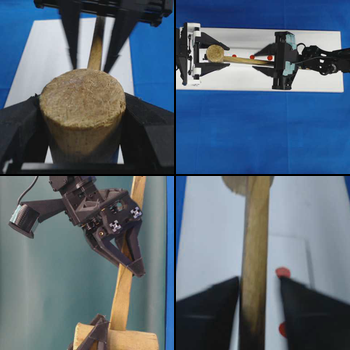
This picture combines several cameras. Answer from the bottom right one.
the handle @ (254, 245) distance from lens: 5.2 inches
the spot at (230, 254) vs the spot at (337, 230) closest: The spot at (230, 254)
closer one (the spot at (342, 214), the spot at (192, 221)): The spot at (192, 221)
the spot at (235, 232) camera depth: 13.8 inches
